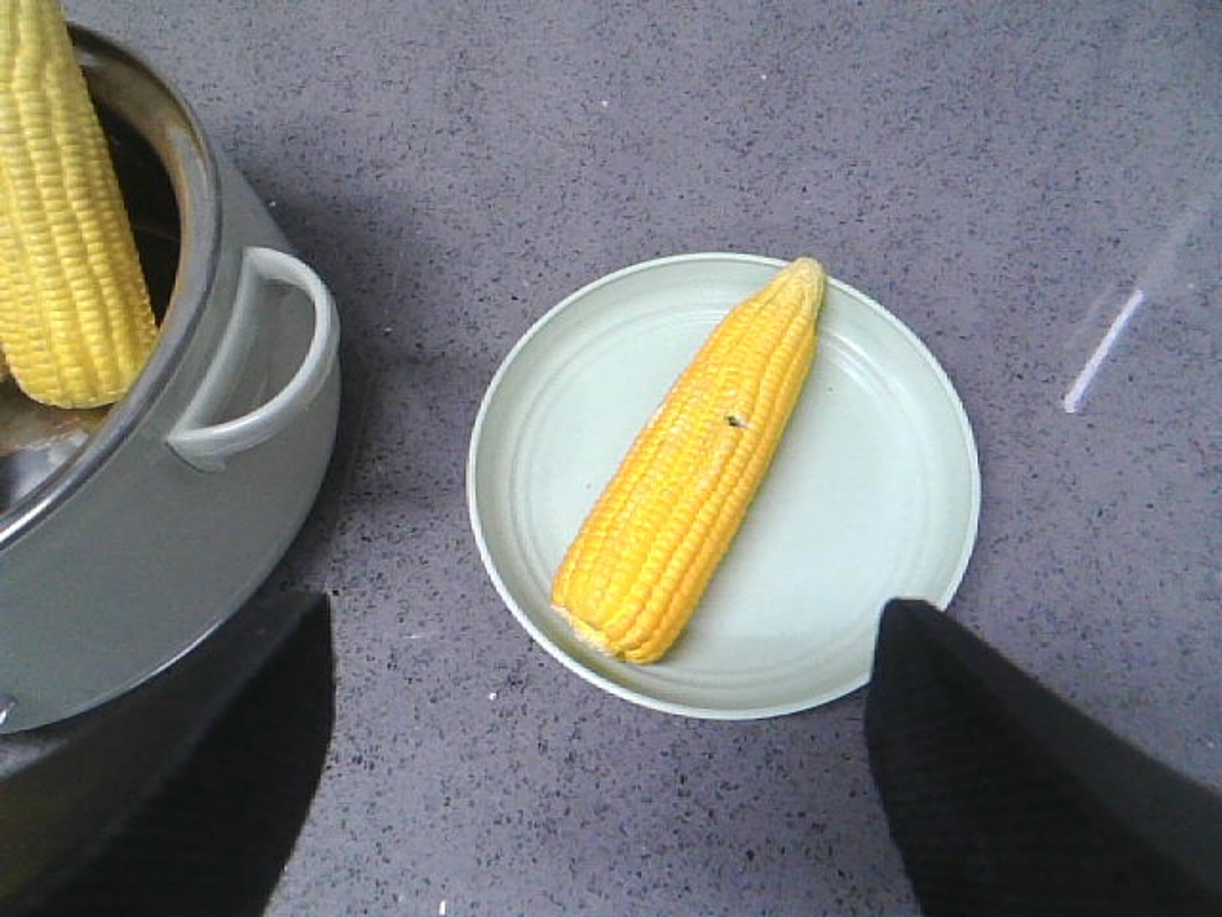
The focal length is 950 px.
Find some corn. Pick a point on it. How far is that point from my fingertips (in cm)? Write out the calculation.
Where the fingertips would meet: pixel (610, 665), depth ≈ 12.0 cm
Corn: pixel (634, 574), depth ≈ 32.5 cm
Forward = object depth − fingertip depth = 32.5 − 12.0 = 20.5 cm
Right of the fingertips ≈ 0.8 cm
Down from the fingertips ≈ 2.0 cm
Total distance = √(forward² + right² + down²) = √(20.5² + 0.8² + 2.0²) = 20.6 cm
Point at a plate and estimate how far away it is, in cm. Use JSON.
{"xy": [863, 514], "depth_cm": 37.1}
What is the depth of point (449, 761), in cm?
34.9
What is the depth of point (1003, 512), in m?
0.380
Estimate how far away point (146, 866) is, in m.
0.073
